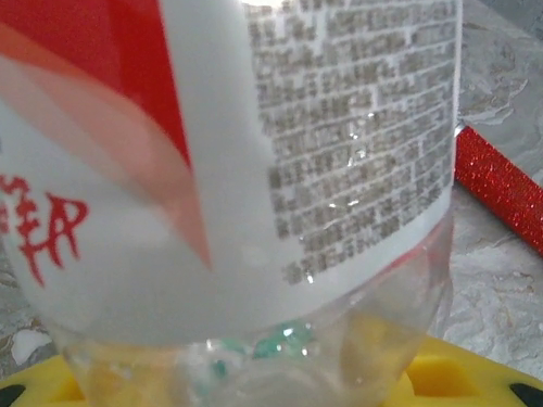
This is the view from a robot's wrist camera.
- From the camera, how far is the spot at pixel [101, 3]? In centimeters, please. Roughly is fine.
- About 4 centimeters from the camera.
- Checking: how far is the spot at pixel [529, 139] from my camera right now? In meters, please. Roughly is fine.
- 0.42 meters.
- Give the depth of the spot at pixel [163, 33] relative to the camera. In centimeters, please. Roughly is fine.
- 4 centimeters from the camera.
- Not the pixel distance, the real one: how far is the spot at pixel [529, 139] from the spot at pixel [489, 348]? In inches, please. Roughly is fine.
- About 9 inches, straight-line.
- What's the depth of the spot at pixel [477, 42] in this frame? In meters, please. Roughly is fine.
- Its depth is about 0.47 meters.
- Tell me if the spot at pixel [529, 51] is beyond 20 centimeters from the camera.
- Yes.
